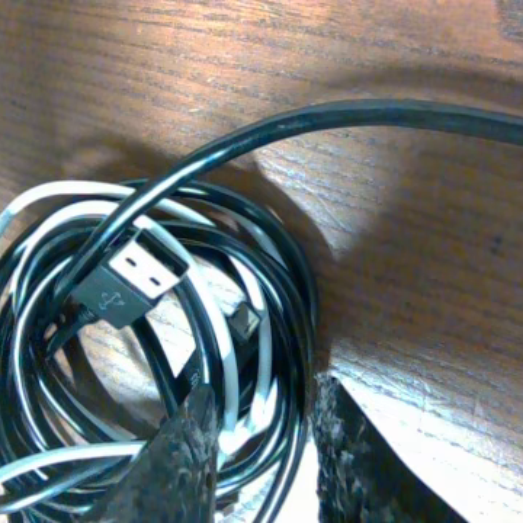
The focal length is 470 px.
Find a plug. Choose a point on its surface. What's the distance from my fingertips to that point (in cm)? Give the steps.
Where the fingertips would meet: at (253, 432), depth ≈ 9.5 cm
Plug: at (121, 291), depth ≈ 10.5 cm
Forward = object depth - fingertip depth = 10.5 - 9.5 = 1.0 cm
Right of the fingertips ≈ -2.9 cm
Down from the fingertips ≈ -2.8 cm
Distance = √(forward² + right² + down²) = √(1.0² + (-2.9)² + (-2.8)²) = 4.2 cm
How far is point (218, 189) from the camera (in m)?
0.107
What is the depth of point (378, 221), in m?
0.106
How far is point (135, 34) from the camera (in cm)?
11.9
